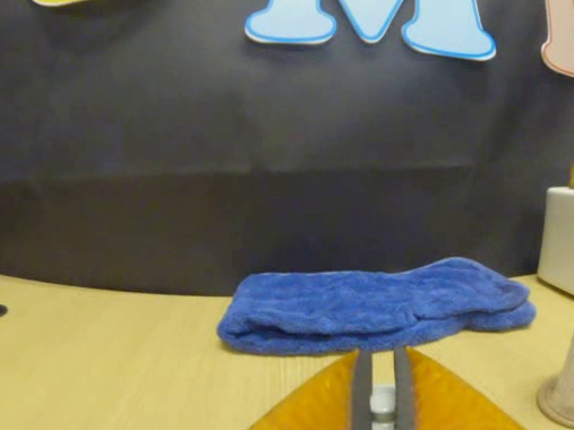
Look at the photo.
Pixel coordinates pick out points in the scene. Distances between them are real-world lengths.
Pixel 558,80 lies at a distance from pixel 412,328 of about 52.5 centimetres.
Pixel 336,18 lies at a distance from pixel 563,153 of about 44.9 centimetres.
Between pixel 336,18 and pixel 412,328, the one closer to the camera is pixel 412,328.
